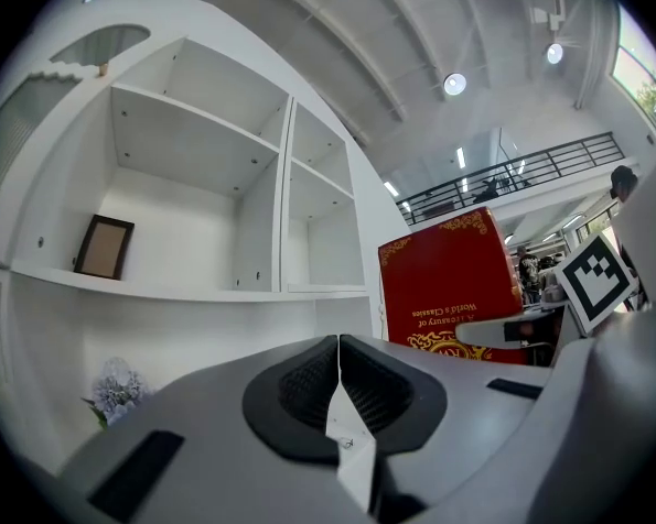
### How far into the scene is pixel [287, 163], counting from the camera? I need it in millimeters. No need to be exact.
Approx. 335 mm.

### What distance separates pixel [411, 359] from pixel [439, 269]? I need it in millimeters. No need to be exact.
Approx. 155 mm.

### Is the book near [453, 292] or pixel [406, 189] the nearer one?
The book near [453, 292].

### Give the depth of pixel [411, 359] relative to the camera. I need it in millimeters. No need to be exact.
Approx. 71 mm.

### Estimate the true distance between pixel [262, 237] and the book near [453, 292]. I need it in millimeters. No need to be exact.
Approx. 321 mm.

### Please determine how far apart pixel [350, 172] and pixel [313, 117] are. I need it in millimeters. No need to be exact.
Approx. 243 mm.

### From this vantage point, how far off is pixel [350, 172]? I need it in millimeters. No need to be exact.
Approx. 550 mm.

